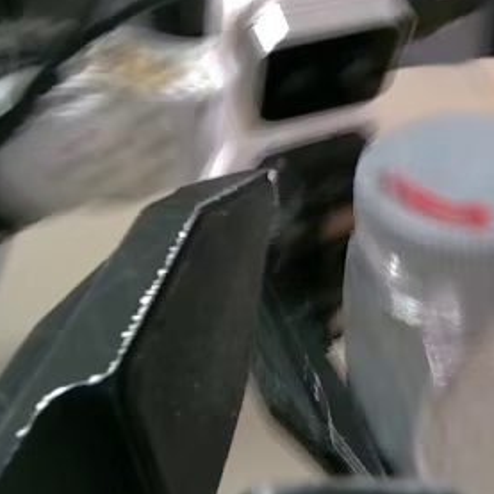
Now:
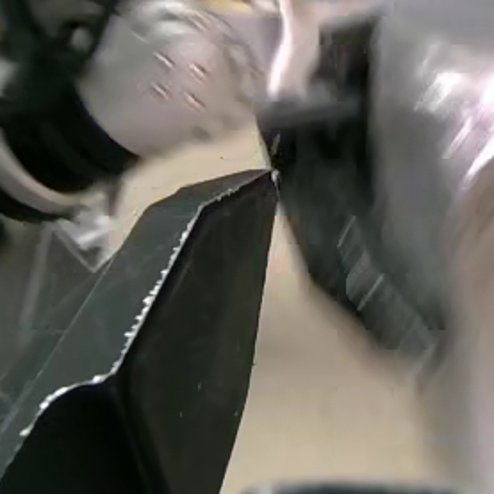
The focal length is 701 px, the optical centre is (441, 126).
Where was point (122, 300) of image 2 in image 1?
on the gripper
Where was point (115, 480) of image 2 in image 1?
on the gripper
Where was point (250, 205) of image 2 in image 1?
on the gripper
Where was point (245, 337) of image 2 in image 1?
on the gripper
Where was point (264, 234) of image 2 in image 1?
on the gripper
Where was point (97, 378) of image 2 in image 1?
on the gripper
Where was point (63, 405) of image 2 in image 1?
on the gripper
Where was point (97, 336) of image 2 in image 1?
on the gripper
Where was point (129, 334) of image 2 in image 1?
on the gripper
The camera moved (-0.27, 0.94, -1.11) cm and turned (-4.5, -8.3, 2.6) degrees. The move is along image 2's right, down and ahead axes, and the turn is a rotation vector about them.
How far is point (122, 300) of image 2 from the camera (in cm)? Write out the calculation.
Same point in image 1: it moves with the camera, so can't triangulate
Estimated depth ~ 6.2 cm
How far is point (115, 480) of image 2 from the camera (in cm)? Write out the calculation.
Same point in image 1: it moves with the camera, so can't triangulate
Estimated depth ~ 5.8 cm
